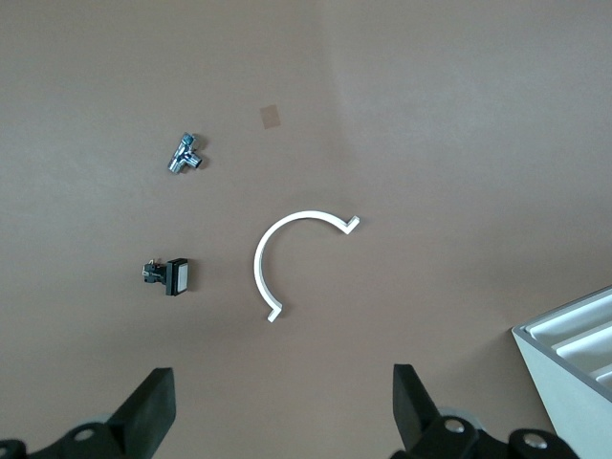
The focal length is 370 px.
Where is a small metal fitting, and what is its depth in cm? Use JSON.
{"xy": [185, 155], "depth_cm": 51.8}
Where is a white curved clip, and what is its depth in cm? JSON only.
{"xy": [309, 214], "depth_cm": 53.5}
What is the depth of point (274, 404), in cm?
58.0
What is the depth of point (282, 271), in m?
0.553
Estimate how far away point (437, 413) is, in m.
0.116
